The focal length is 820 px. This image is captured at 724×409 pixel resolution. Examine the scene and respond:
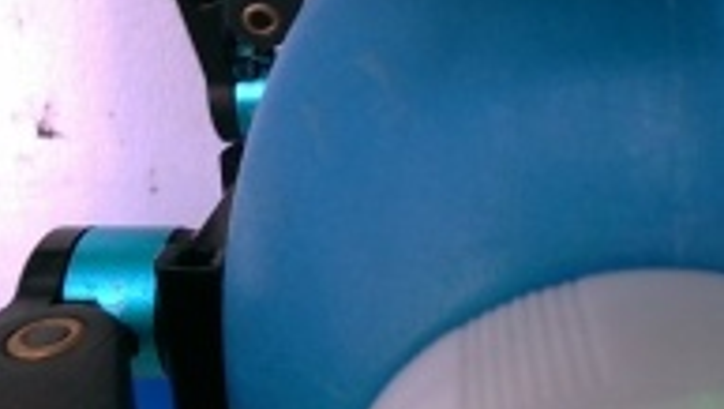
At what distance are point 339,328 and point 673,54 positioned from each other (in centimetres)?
4.0

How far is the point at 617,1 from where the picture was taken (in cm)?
7.2

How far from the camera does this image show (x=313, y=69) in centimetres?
8.3

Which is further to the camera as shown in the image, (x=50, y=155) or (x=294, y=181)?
(x=50, y=155)

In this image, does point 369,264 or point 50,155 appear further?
point 50,155

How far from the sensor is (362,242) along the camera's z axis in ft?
0.26

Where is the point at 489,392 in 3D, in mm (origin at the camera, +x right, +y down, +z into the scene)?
(10, 14, 62)

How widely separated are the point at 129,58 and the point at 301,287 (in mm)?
237

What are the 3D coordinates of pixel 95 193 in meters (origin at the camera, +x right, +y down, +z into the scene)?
(-0.099, -0.005, 0.319)

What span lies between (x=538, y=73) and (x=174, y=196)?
259 mm

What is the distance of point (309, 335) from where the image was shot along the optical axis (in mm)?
81

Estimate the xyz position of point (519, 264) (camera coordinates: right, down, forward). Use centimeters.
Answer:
(1.4, 0.5, 7.2)

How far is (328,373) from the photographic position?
8.0 cm

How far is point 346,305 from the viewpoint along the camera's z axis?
0.08m

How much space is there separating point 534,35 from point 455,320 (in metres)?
0.03

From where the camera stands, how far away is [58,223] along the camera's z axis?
325mm

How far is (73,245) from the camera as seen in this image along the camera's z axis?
11.1 centimetres

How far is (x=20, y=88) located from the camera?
1.000 ft

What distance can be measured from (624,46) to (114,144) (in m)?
0.27
